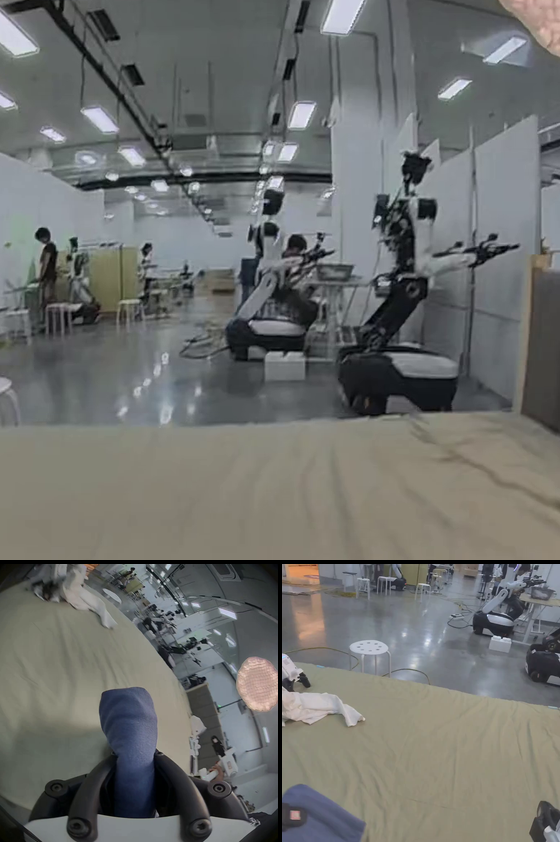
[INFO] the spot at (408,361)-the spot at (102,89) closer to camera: The spot at (408,361).
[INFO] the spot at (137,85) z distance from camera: 24.6 feet.
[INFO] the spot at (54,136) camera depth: 23.6 feet.
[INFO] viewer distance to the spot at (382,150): 19.6 feet.
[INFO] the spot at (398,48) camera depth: 19.5 feet.
